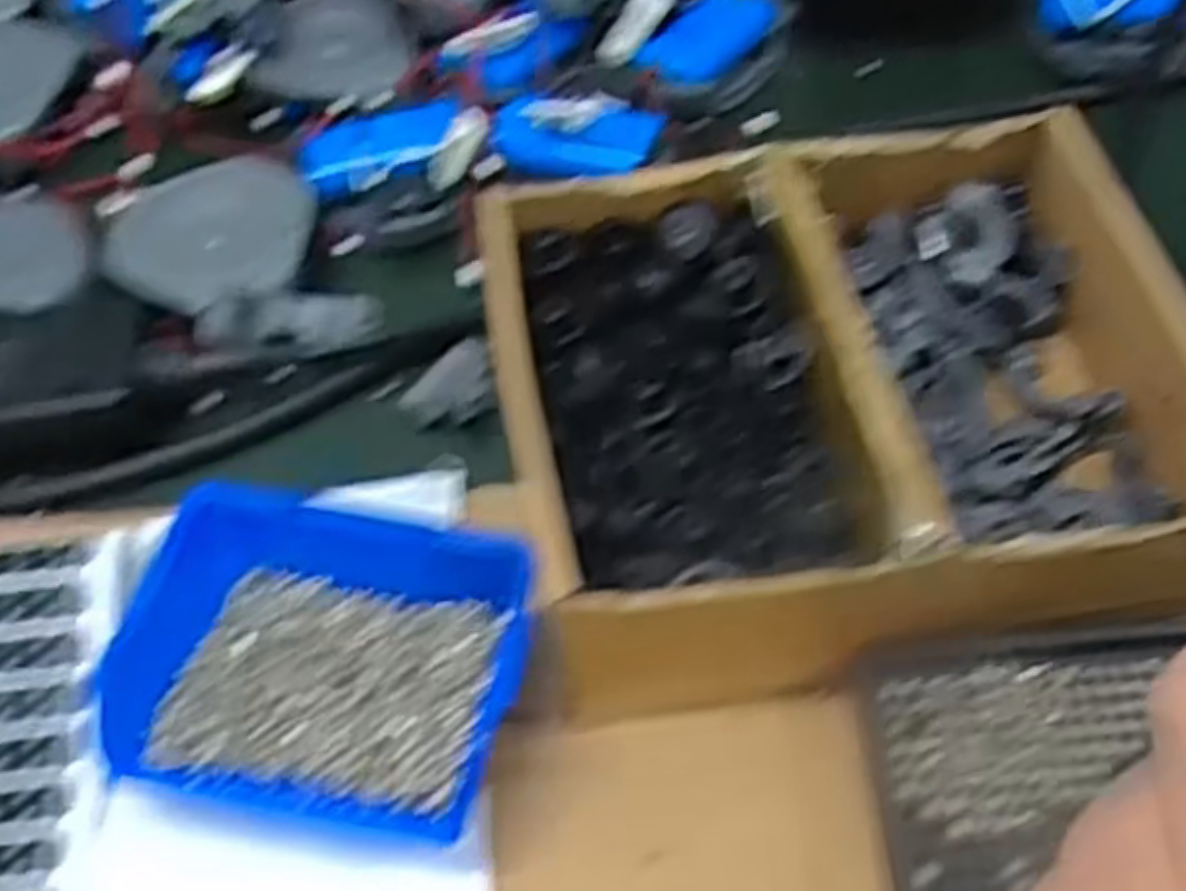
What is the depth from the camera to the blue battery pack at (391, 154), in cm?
50.6
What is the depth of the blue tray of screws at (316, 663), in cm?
36.3
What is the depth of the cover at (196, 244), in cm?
49.6
